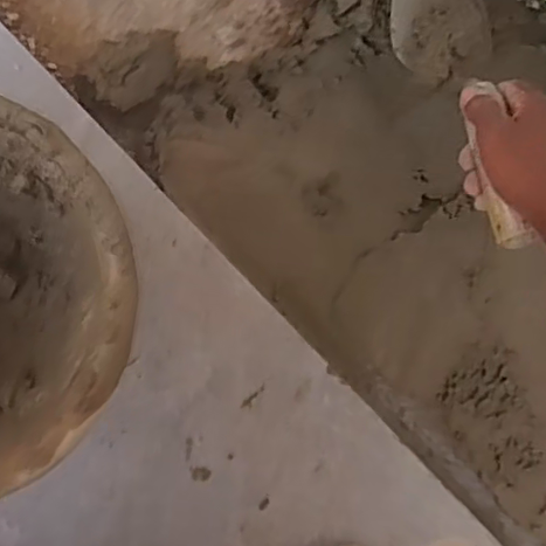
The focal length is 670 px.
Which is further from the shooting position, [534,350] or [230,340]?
[534,350]

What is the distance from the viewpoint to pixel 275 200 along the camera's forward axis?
0.61 meters

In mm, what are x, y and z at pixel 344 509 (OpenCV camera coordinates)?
(65, 218, 630)

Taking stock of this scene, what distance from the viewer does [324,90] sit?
608 mm

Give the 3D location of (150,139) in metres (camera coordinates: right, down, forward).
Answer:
(-0.111, -0.119, 0.597)

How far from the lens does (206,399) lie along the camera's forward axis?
598mm

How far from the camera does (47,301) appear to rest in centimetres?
51.1

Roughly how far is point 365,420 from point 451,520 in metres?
0.13

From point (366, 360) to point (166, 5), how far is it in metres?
0.38

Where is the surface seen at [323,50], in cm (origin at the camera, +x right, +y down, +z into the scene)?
(4.4, -19.9, 60.5)

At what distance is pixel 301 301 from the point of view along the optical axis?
2.025ft

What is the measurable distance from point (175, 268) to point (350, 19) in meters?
0.27

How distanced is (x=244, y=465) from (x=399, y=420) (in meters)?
0.15

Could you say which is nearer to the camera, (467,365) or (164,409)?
(164,409)

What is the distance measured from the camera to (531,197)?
0.46 meters

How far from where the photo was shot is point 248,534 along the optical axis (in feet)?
2.01

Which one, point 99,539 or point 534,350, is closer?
point 99,539

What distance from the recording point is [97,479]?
0.58 m

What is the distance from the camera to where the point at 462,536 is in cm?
64.0

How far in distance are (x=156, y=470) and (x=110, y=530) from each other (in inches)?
2.58

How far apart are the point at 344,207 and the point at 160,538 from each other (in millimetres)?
340
